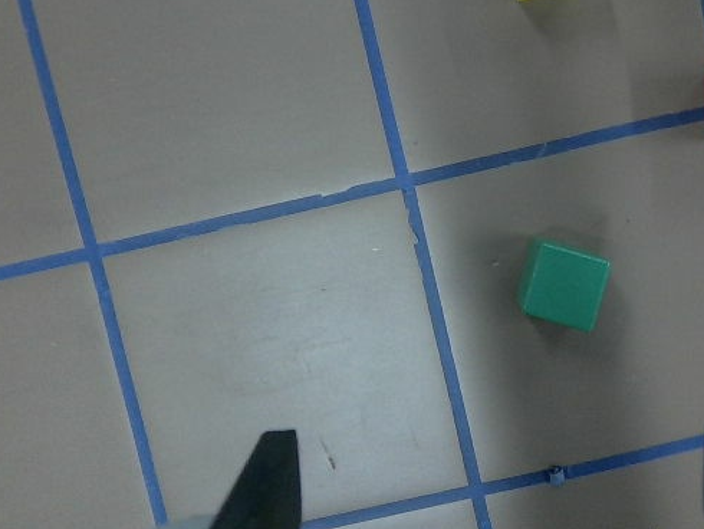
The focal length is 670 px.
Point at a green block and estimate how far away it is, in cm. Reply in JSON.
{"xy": [563, 282], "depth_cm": 44.0}
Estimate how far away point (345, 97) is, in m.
0.484
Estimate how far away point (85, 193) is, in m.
0.490
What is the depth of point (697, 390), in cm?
49.6
